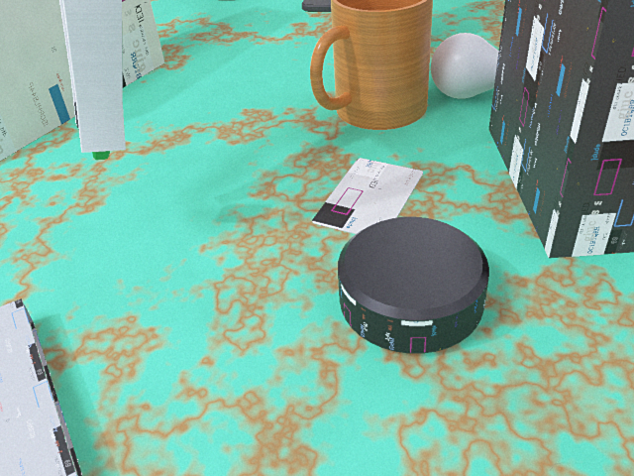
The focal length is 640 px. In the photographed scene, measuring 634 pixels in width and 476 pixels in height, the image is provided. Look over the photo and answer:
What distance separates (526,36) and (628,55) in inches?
4.25

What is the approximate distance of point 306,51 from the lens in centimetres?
66.3

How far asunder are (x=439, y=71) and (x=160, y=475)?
39.0 centimetres

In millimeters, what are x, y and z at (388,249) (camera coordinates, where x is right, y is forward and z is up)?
(41, 368, -7)

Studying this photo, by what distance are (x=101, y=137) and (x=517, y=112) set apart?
0.910 ft

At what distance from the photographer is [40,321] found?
1.281ft

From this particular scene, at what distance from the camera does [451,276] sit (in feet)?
1.144

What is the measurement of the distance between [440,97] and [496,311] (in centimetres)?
25.8

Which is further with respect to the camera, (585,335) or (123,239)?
(123,239)

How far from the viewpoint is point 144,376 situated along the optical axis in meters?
0.353

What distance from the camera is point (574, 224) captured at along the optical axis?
38.7 centimetres

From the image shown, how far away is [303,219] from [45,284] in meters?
0.179

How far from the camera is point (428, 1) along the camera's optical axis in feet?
1.587

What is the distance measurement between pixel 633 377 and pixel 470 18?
48.0 cm

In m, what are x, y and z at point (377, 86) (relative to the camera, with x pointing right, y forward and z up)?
(0.049, 0.509, 0.121)

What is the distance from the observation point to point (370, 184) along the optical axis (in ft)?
1.559

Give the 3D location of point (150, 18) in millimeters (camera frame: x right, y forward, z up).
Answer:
(-166, 628, 218)

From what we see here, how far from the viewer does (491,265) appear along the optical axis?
403 millimetres

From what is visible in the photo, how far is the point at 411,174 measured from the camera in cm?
48.3
